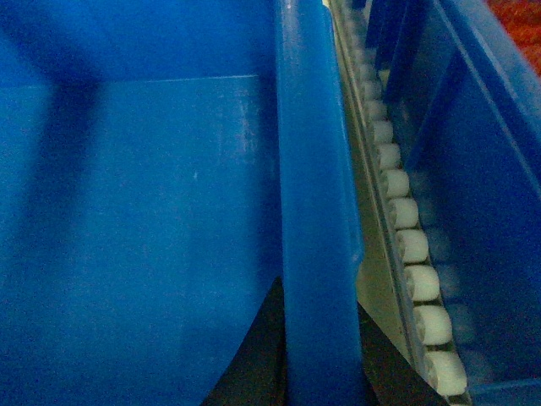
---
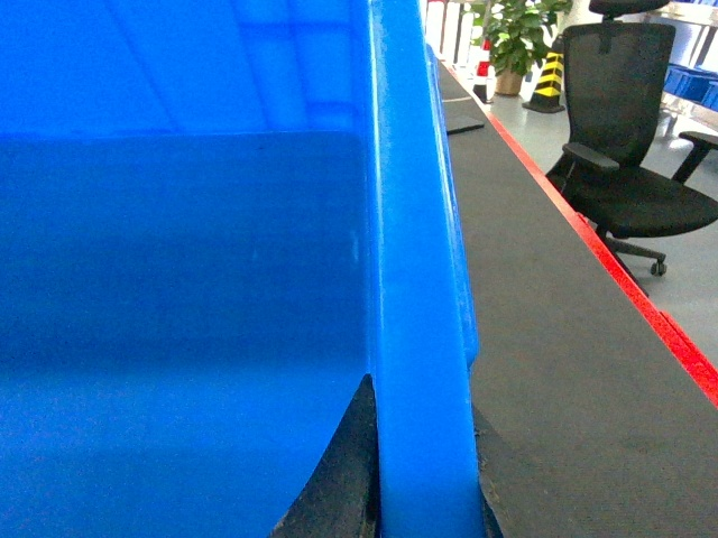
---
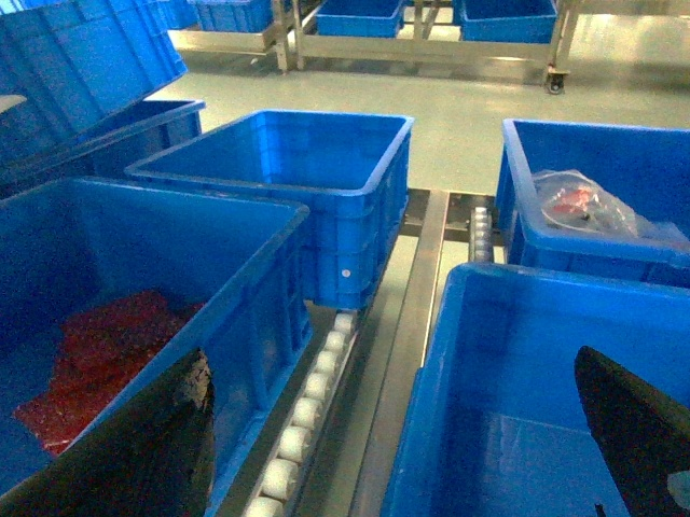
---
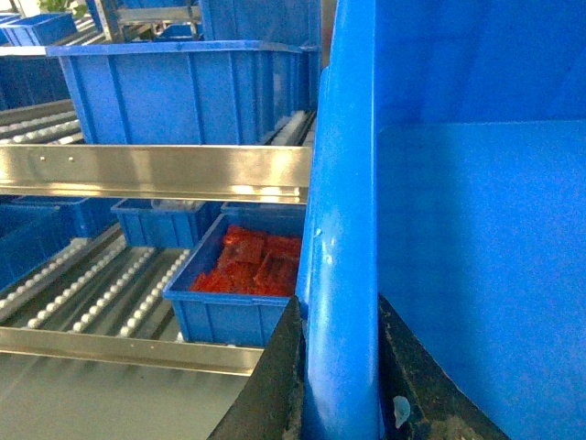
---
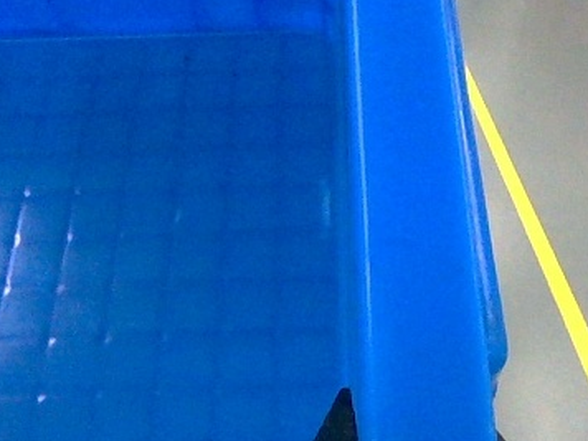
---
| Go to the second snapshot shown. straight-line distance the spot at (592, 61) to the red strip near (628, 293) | 149.3 cm. |
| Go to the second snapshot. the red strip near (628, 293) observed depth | 62.3 cm. |
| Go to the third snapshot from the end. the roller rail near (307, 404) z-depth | 45.0 cm. |
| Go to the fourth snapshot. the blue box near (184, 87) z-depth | 58.8 cm. |
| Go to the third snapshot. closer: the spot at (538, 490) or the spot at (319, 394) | The spot at (538, 490). |
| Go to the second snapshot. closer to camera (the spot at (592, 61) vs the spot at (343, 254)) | The spot at (343, 254). |
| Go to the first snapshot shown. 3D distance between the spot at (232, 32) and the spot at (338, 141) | 21.8 cm. |
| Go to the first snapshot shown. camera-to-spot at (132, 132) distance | 28.5 cm. |
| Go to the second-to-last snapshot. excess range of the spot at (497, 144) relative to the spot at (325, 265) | 19.9 cm. |
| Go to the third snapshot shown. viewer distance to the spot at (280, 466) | 39.0 cm. |
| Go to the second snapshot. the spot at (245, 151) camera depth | 28.4 cm. |
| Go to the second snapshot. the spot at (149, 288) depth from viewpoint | 25.8 cm. |
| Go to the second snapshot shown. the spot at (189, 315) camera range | 25.1 cm. |
